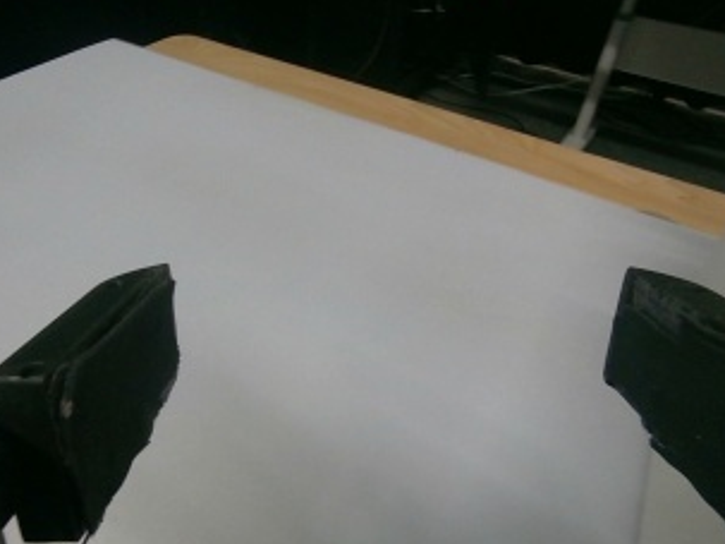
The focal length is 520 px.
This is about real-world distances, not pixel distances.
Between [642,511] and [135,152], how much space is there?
15.00 inches

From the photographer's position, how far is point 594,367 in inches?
10.53

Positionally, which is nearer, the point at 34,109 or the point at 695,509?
the point at 695,509

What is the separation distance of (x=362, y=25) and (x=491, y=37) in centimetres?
39.1

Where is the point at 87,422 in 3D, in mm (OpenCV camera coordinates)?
(-35, 19, 65)

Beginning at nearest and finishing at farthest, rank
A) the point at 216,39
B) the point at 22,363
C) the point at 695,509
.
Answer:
the point at 22,363
the point at 695,509
the point at 216,39

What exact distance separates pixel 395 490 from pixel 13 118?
16.44 inches

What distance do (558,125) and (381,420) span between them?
5.846ft

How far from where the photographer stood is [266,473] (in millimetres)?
216

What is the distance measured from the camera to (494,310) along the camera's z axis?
29.2 centimetres

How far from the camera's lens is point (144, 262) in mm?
299

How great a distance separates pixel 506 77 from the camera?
6.714ft

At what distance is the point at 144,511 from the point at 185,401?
5.0 centimetres

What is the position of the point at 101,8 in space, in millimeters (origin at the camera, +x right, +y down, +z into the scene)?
(-624, -631, 1199)

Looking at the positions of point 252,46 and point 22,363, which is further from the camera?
point 252,46

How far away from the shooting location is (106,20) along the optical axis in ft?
4.008

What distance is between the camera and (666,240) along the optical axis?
0.347 m

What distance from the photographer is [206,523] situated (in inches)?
7.86

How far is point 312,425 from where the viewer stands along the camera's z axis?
0.233 m

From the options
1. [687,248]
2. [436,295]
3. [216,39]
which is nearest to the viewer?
[436,295]

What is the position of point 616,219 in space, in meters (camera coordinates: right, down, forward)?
(0.172, -0.036, 0.361)

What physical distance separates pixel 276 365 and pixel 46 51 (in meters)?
1.205
